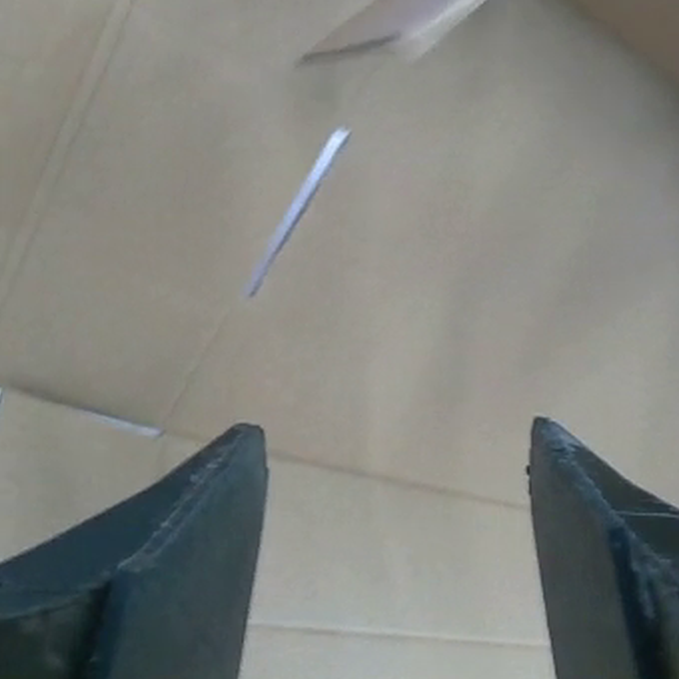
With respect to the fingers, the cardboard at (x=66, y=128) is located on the left.
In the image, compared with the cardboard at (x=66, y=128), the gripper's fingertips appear lower.
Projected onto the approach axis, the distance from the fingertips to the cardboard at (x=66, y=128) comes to 3.4 in.
